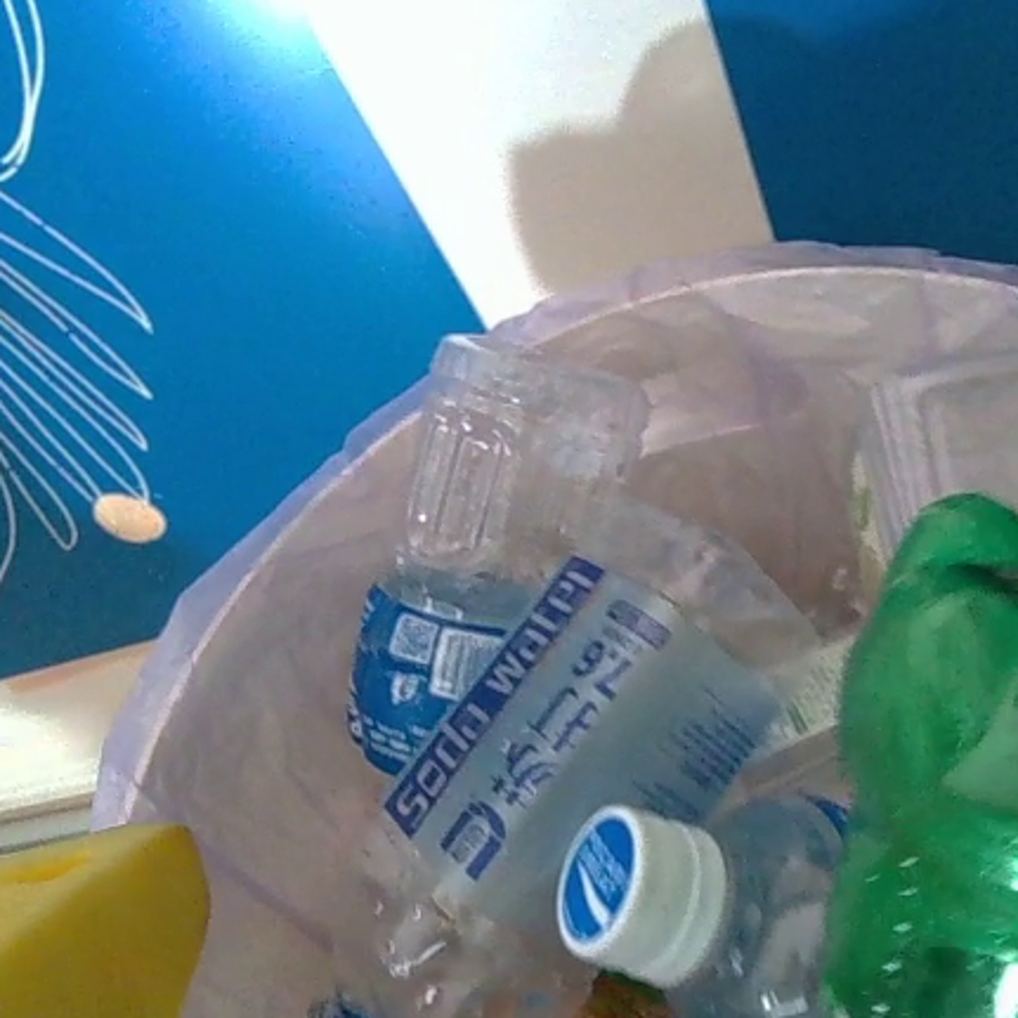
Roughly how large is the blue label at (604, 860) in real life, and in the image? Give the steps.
Actual size ≈ 2.4 cm
Edge pixels: (579, 938), (619, 817)
Size in pixels = √((619 − 579)² + (938 − 817)²) = 127 px
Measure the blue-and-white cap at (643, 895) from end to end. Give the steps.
Actual size ≈ 3.4 cm
Edge pixels: (563, 866), (723, 924)
Size in pixels = √((723 − 563)² + (924 − 866)²) = 170 px
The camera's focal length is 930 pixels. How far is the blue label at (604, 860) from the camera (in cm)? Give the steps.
Distance from the camera = focal length × actual size ÷ size in pixels = 930 × 2.4 ÷ 127 = 17.6 cm
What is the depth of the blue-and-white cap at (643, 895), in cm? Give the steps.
Distance from the camera = focal length × actual size ÷ size in pixels = 930 × 3.4 ÷ 170 = 18.6 cm
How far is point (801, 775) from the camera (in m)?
0.232
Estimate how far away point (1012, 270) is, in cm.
22.7
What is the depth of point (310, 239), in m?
0.358
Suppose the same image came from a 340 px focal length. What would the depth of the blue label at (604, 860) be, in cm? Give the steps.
Distance from the camera = focal length × actual size ÷ size in pixels = 340 × 2.4 ÷ 127 = 6.4 cm
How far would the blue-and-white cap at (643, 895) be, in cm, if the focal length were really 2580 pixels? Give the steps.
Distance from the camera = focal length × actual size ÷ size in pixels = 2580 × 3.4 ÷ 170 = 51.6 cm
